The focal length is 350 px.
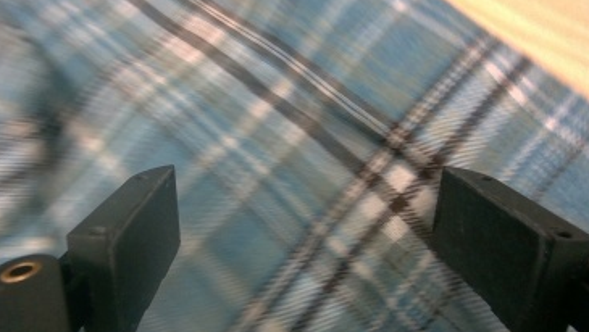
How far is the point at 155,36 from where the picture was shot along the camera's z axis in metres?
0.142

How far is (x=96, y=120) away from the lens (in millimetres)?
125

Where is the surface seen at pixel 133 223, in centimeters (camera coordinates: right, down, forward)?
(-3.2, 1.1, 6.7)

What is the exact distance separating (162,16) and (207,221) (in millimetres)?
92

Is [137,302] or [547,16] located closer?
[137,302]

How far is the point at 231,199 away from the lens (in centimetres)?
11.7

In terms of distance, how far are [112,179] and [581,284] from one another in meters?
0.119

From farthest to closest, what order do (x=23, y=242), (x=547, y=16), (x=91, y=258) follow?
(x=547, y=16)
(x=23, y=242)
(x=91, y=258)

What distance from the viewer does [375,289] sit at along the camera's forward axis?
10.9 cm

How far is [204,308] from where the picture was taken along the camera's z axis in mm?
109

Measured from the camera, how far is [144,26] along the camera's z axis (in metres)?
0.145

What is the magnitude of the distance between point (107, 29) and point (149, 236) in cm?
11.4

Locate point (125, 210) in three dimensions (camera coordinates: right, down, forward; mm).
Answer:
(-34, 9, 69)

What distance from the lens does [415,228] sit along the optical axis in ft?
0.364

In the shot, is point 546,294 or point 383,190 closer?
point 546,294

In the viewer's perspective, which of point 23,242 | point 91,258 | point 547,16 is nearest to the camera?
point 91,258

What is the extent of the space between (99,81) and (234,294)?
9.6cm

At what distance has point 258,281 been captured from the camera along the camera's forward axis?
0.112 meters

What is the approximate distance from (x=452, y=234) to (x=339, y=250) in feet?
0.121

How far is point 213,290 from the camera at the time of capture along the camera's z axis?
0.110 metres

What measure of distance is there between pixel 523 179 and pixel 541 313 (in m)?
0.064

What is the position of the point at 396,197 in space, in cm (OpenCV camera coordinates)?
(3.3, 1.0, 11.6)

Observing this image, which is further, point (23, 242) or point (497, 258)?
point (23, 242)
